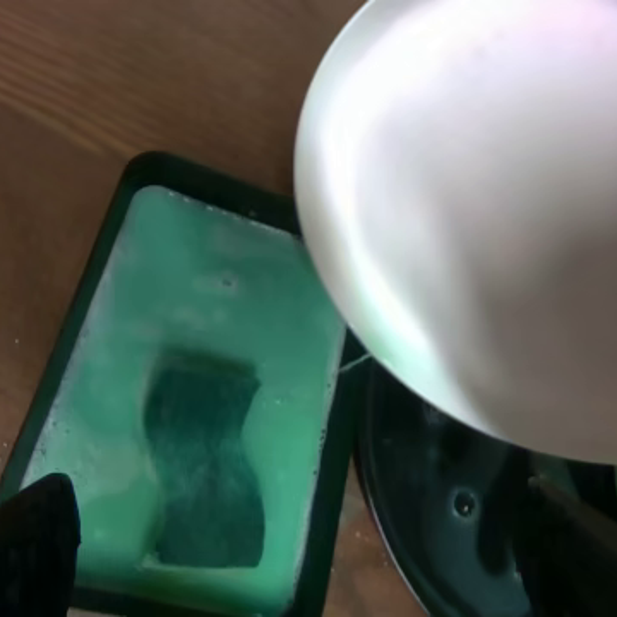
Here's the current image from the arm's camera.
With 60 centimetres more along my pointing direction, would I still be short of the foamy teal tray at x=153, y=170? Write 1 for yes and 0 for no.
0
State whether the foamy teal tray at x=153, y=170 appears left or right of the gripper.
Left.
